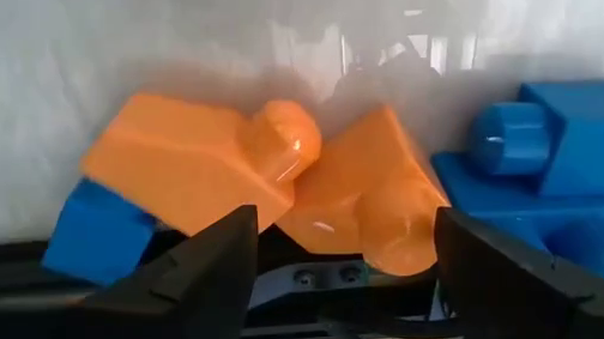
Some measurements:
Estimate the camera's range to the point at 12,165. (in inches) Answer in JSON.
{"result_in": 6.3}
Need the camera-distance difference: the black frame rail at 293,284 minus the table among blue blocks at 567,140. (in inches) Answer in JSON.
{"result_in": 1.9}
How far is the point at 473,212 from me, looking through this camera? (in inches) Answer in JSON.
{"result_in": 5.3}
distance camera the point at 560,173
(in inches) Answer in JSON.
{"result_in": 5.1}
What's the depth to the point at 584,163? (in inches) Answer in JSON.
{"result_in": 5.0}
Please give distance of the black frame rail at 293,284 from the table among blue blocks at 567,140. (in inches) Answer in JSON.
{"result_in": 4.7}
